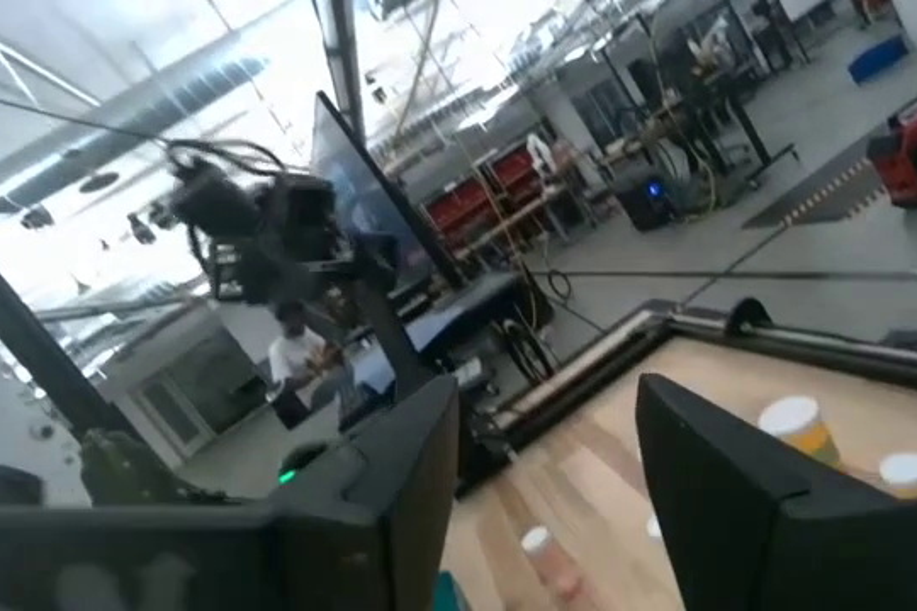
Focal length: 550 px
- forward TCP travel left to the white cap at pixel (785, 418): 280 millimetres
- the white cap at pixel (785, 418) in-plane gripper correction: 219 millimetres to the right / 174 millimetres down
